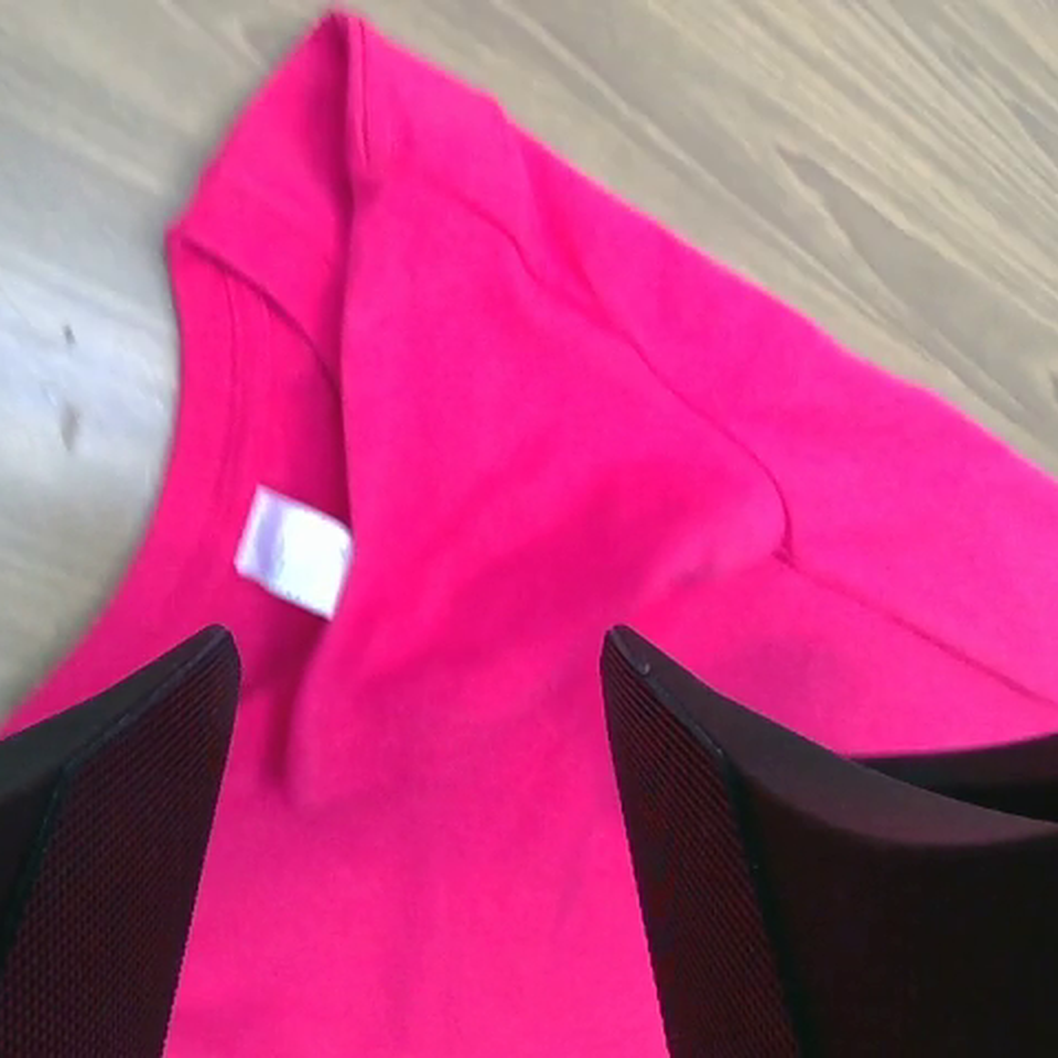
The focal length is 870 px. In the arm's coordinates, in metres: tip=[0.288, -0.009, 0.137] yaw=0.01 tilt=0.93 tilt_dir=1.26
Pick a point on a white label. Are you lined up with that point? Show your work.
White label: pixel (296, 549)
Where the gripper would land if lowered straight down: (284, 588)
Error right in the picture ≈ 0.003 m
Error up in the picture ≈ 0.011 m
Picture right, in the arm's axes = (cos(yaw), sin(yaw)) = (cos(0.01), sin(0.01)) = (1.000, 0.010)
Picture up, in the arm's axes = (-sin(yaw), cos(yaw)) = (-0.010, 1.000)
Move = error right × picture right + error up × picture up = 0.003 × (1.000, 0.010) + 0.011 × (-0.010, 1.000) = (0.003, 0.011) m
New position = tip + move = (0.288, -0.009) + (0.003, 0.011) = (0.291, 0.002) m
Length of the move = √(0.003² + 0.011²) = 0.011 m
Lined up (within 0.02 m)? 0.011 < 0.02, so yes
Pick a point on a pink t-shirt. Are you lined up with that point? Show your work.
Pink t-shirt: pixel (565, 428)
Where the gripper would land if lowered straight down: (284, 588)
Error right in the picture ≈ 0.103 m
Error up in the picture ≈ 0.051 m
Picture right, in the arm's axes = (cos(yaw), sin(yaw)) = (cos(0.01), sin(0.01)) = (1.000, 0.010)
Picture up, in the arm's axes = (-sin(yaw), cos(yaw)) = (-0.010, 1.000)
Move = error right × picture right + error up × picture up = 0.103 × (1.000, 0.010) + 0.051 × (-0.010, 1.000) = (0.102, 0.052) m
New position = tip + move = (0.288, -0.009) + (0.102, 0.052) = (0.390, 0.043) m
Length of the move = √(0.102² + 0.052²) = 0.114 m
Lined up (within 0.02 m)? 0.114 ≥ 0.02, so no
